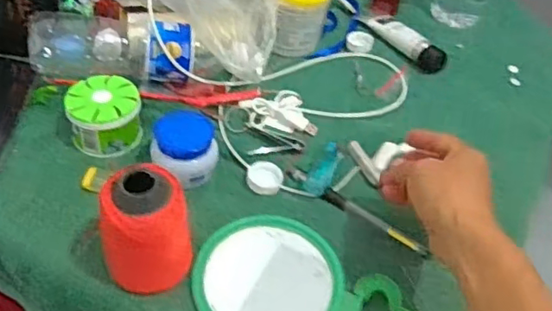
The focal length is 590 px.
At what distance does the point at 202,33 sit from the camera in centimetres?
60.0

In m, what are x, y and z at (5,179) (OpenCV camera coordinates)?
(-0.241, 0.021, 0.513)

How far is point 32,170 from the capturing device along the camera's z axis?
0.525 m

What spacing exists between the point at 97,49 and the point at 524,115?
49.4 cm

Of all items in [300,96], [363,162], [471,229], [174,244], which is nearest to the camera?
[471,229]

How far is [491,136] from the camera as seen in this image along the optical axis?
2.202 feet

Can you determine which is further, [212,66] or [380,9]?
[380,9]

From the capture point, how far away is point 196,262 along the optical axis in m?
0.470

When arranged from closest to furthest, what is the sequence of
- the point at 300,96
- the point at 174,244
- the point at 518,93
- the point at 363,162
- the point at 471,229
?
the point at 471,229 → the point at 174,244 → the point at 363,162 → the point at 300,96 → the point at 518,93

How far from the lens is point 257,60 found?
594 mm

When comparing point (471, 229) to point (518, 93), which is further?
point (518, 93)

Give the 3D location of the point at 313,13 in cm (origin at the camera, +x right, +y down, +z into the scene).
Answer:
(4.2, -16.0, 66.1)

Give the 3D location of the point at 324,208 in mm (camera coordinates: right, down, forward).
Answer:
(43, 47, 528)

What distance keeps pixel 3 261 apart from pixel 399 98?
42.1 centimetres

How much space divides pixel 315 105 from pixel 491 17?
28.7 cm

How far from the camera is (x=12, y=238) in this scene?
19.23 inches

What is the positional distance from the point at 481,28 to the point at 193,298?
522 mm

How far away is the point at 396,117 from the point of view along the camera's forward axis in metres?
0.626

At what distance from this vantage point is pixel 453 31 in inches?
30.12

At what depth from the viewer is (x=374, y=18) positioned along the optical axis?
0.747m

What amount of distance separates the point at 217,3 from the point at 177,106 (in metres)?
0.117

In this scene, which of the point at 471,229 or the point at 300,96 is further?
the point at 300,96

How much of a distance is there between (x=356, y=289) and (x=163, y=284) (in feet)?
0.495
